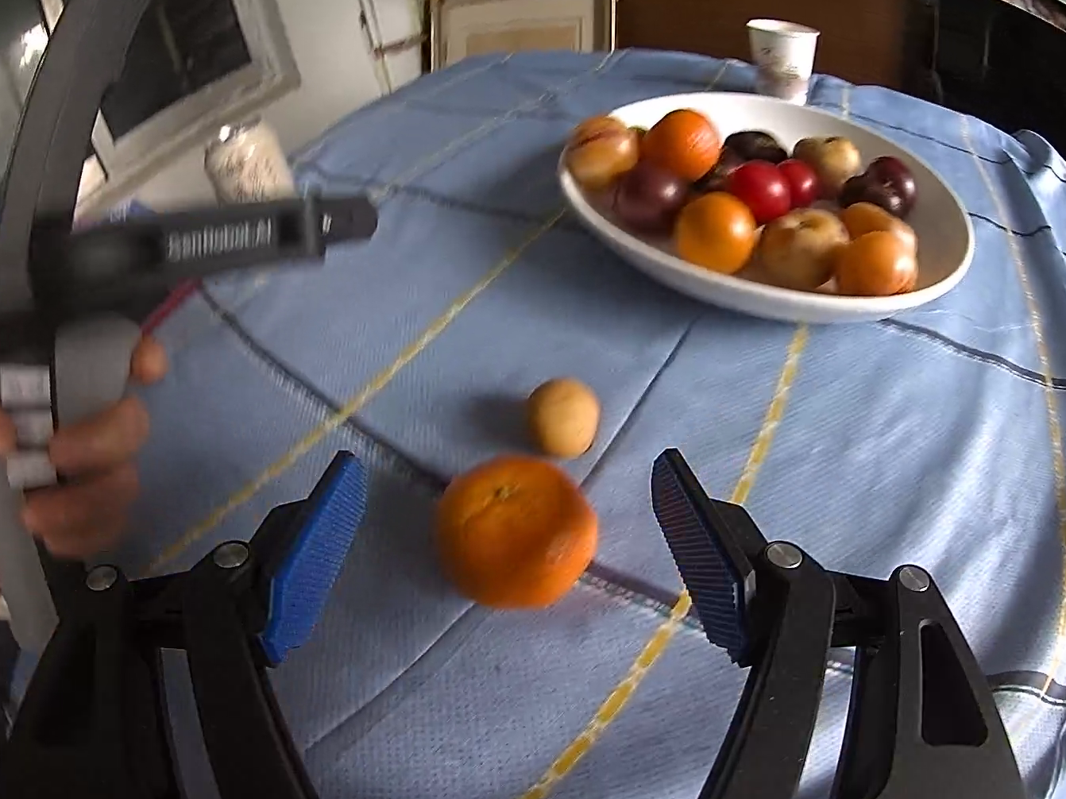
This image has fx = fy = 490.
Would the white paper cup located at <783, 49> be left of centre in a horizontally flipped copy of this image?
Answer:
Yes
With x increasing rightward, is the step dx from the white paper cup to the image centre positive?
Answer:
No
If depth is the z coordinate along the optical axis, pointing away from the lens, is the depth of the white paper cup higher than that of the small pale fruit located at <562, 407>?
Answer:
Yes
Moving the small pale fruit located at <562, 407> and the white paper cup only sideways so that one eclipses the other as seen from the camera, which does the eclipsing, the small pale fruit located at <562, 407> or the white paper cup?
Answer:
The small pale fruit
